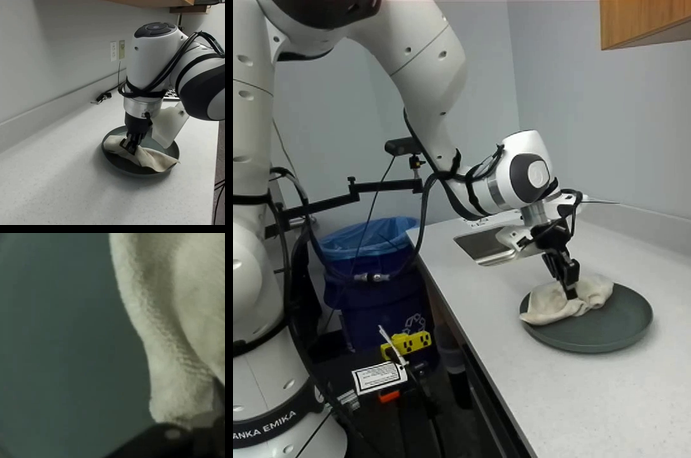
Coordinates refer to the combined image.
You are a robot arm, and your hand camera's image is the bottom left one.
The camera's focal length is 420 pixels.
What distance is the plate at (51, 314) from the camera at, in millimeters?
approx. 211 millimeters

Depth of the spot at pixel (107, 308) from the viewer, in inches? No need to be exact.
approx. 8 inches

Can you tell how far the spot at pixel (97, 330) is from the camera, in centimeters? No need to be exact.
approx. 21 centimeters

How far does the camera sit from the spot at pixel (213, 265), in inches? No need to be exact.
approx. 6 inches

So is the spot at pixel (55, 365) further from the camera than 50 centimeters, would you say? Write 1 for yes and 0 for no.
0

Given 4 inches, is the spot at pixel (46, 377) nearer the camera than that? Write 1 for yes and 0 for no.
0

